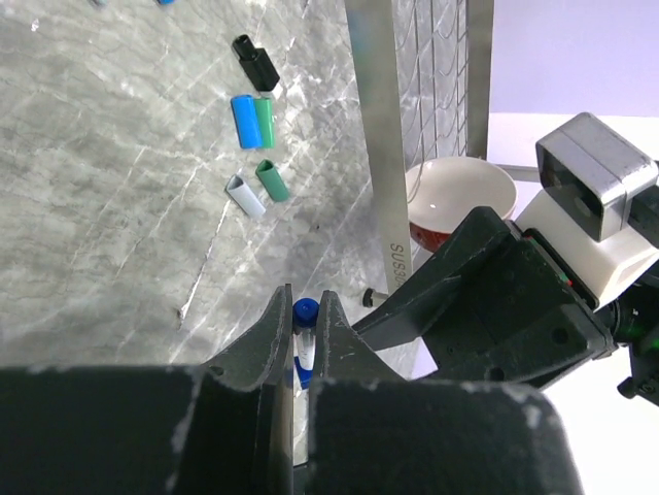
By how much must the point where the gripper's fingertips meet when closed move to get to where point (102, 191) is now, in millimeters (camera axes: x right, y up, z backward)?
(-96, 44, -31)

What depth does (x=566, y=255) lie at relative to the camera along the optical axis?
0.626ft

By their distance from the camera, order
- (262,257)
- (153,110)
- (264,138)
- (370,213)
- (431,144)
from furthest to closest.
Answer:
(431,144) → (370,213) → (262,257) → (264,138) → (153,110)

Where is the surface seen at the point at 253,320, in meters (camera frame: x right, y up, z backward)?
(-0.054, -0.051, -0.296)

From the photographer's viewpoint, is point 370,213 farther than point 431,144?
No

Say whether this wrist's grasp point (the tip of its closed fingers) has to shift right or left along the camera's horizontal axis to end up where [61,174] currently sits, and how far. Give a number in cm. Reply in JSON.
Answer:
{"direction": "left", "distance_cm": 10.4}

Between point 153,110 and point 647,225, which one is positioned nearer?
point 647,225

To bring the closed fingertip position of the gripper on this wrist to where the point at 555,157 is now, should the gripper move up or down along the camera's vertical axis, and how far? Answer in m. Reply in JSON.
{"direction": "up", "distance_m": 0.056}

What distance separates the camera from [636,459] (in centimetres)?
61.6

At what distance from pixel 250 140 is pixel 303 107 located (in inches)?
2.86

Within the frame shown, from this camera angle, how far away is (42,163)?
0.158 m

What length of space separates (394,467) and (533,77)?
2.995 ft

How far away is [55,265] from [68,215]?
2.2 centimetres

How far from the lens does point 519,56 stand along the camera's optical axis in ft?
2.426

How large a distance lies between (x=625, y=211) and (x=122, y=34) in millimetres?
224

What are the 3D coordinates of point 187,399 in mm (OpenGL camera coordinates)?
(-12, -13, -34)

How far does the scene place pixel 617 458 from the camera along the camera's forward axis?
0.624 meters

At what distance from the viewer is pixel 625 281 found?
178 millimetres

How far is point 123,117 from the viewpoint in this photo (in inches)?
7.16

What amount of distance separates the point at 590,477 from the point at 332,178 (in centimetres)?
65.1

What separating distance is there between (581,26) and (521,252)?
659 millimetres

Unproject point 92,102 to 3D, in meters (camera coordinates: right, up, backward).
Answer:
(-0.100, 0.063, -0.169)

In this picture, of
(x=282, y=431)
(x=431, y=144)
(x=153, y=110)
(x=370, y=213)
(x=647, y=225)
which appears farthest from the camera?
(x=431, y=144)

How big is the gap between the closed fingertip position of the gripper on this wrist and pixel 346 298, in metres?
0.284

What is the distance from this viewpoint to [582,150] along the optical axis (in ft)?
0.522

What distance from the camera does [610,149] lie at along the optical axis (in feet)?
0.506

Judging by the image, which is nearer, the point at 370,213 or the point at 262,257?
the point at 262,257
